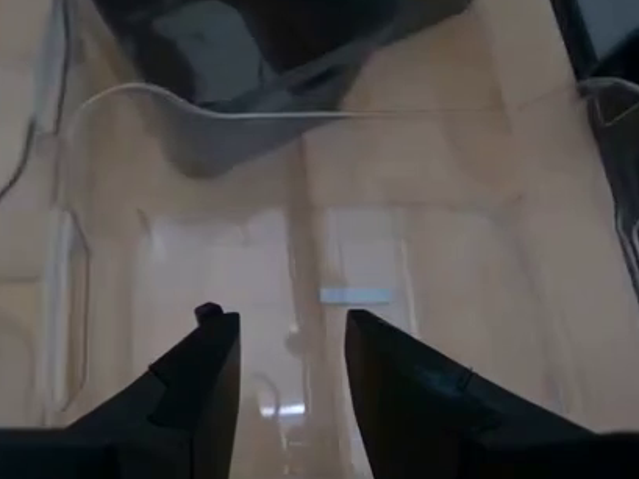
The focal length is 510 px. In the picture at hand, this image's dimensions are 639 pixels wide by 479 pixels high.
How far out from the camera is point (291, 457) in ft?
0.839

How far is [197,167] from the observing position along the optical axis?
301 mm

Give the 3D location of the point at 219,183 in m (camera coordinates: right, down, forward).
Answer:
(-0.061, -0.034, 0.300)

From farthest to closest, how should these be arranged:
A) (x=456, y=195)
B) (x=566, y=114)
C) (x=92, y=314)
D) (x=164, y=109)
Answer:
(x=566, y=114) → (x=456, y=195) → (x=164, y=109) → (x=92, y=314)

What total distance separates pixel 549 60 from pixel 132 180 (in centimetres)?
30.0

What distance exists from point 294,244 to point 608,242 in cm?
19.7

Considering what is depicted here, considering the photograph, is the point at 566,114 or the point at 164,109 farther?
the point at 566,114

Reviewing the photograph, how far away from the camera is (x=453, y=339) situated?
29.6cm

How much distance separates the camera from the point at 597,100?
36.1 centimetres

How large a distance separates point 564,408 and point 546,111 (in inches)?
7.59

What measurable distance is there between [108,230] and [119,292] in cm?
3.8

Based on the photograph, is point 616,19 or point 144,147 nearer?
point 144,147

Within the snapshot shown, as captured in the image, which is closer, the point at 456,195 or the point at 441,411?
the point at 441,411

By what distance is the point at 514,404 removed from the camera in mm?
69

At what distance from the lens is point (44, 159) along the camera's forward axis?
0.285 m

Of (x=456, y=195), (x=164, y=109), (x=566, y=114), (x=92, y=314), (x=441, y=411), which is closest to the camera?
(x=441, y=411)

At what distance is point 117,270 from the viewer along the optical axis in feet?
0.889

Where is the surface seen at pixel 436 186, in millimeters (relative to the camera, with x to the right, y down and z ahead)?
(71, -33, 328)

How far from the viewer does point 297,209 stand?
0.304 metres

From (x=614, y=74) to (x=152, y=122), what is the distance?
293 millimetres

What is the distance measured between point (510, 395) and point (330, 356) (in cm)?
21.1

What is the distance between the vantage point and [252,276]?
28.5cm

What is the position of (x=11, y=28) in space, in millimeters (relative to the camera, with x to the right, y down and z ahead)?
(-203, -140, 312)
